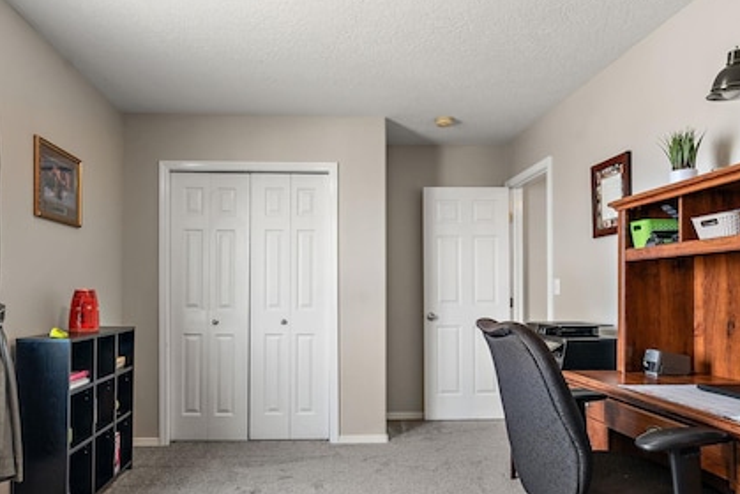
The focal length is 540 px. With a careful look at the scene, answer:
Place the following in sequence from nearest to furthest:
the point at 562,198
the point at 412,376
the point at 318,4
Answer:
1. the point at 318,4
2. the point at 562,198
3. the point at 412,376

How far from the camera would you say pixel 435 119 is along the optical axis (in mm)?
4142

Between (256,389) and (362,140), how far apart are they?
6.56 ft

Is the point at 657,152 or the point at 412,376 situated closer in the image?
the point at 657,152

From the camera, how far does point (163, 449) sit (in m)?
3.61

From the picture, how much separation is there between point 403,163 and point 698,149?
2575mm

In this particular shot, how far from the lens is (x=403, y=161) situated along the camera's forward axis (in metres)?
4.81

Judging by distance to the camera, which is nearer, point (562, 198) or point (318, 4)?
point (318, 4)

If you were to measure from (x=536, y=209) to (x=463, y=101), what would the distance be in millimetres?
1728

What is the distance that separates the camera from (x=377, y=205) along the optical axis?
157 inches

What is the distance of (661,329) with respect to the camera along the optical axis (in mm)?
2347

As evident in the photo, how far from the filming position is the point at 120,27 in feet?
8.84

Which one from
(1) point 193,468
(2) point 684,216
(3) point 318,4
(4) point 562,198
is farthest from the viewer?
(4) point 562,198

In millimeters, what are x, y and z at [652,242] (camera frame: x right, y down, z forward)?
(1144, -8, 2289)

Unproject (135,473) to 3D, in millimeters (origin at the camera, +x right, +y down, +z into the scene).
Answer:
(-1438, 1387, 3092)

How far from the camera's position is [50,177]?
109 inches

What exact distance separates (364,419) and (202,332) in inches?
53.4

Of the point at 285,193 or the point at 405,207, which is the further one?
the point at 405,207

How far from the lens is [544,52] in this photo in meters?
3.08

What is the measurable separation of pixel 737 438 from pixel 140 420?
141 inches

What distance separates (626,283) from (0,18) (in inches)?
118

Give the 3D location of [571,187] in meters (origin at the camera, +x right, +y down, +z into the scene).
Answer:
(1.31, -0.37, 3.69)

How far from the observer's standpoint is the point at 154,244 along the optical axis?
3.85m
